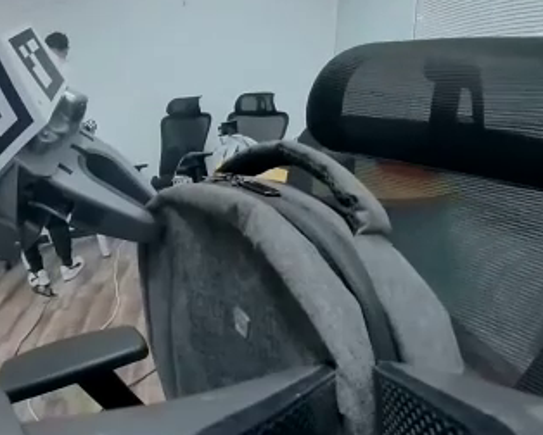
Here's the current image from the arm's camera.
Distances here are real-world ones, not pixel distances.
Q1. Next, the distance between the point at (134, 85) and the point at (149, 94). Round it. Tell me briefly.
A1. 18 centimeters

Q2. Where in the image can you see a headrest?
A2. (467, 109)

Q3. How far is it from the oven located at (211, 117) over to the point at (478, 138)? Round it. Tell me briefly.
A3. I can't see the oven here.

